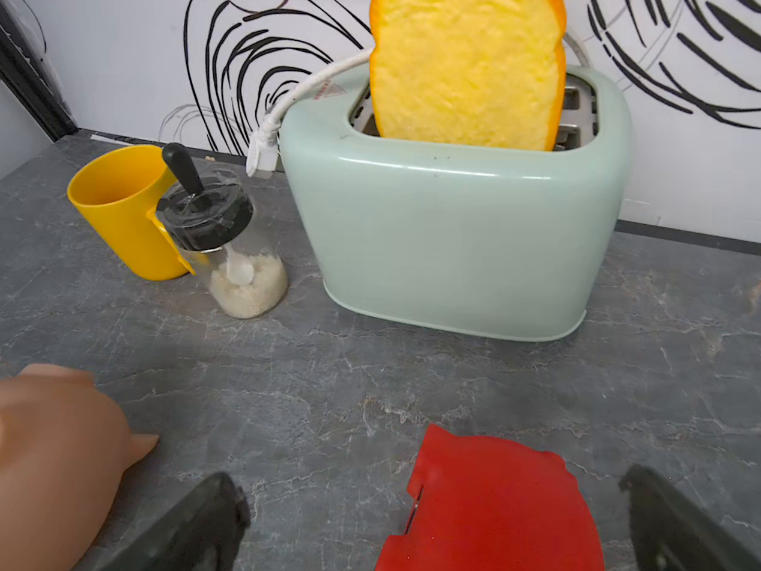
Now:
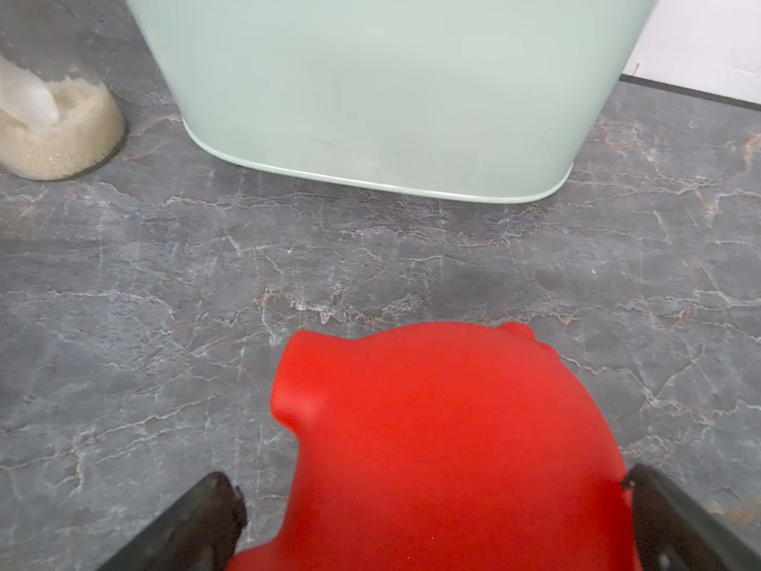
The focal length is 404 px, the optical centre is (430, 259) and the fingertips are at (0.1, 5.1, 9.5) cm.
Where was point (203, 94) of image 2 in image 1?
[341, 273]
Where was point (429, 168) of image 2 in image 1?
[475, 319]
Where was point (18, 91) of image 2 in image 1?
[237, 267]
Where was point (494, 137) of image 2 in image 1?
[516, 303]
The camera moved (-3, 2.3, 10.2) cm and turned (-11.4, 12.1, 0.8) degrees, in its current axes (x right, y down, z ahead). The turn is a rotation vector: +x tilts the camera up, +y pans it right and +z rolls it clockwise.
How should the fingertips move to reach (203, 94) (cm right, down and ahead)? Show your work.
Match in image 1: (341, 273)
Lens distortion: small, but non-square pixels can throw off triangulation
Estimated depth: about 18.7 cm
Right of the camera: about -10.5 cm
Down from the camera: about -7.1 cm
From the fingertips = (right, down, depth) - fingertips = (-10.5, -7.1, 18.7) - (0.1, 5.1, 9.5) = (-10.6, -12.2, 9.2) cm
Between the fingers? no
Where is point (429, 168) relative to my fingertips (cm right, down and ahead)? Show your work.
Match in image 1: (475, 319)
Lens distortion: small, but non-square pixels can throw off triangulation
Estimated depth: about 20.5 cm
Right of the camera: about 0.0 cm
Down from the camera: about -4.3 cm
From the fingertips = (right, down, depth) - fingertips = (0.0, -4.3, 20.5) - (0.1, 5.1, 9.5) = (-0.1, -9.4, 11.0) cm
Between the fingers? no
